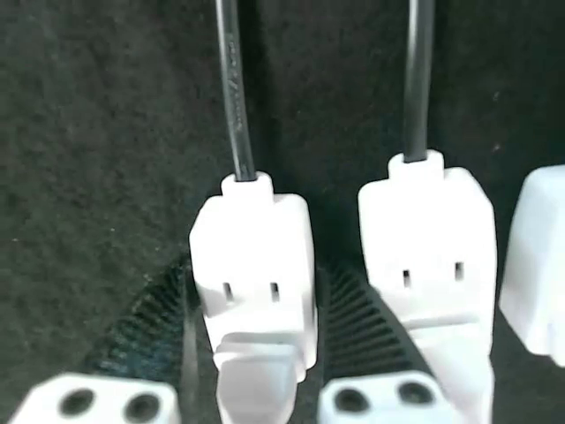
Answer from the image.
the depth at the white outlet socket at (253, 252)?
Answer: The white outlet socket at (253, 252) is at a depth of 3.8 in.
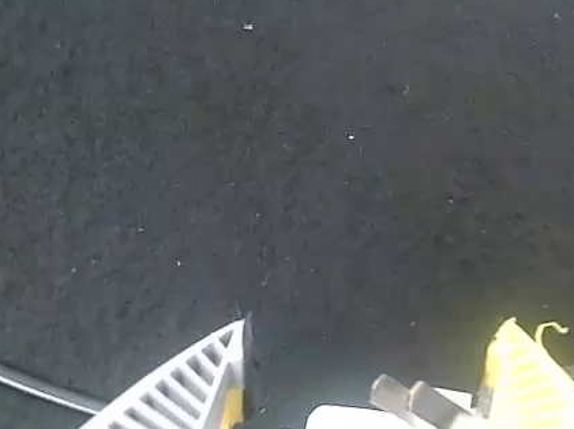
the depth at the spot at pixel (496, 425)?
Answer: The spot at pixel (496, 425) is at a depth of 3.5 in.
